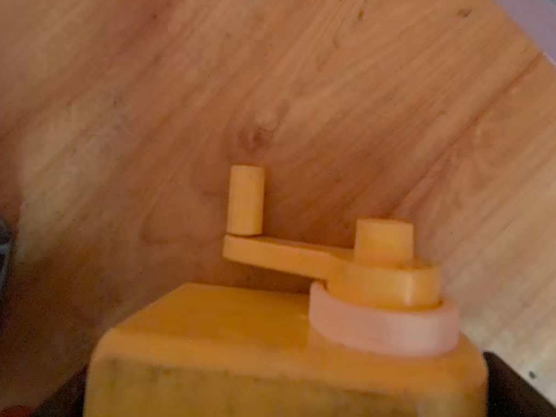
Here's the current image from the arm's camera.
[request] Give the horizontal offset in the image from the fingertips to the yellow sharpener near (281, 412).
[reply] 0.003 m left.
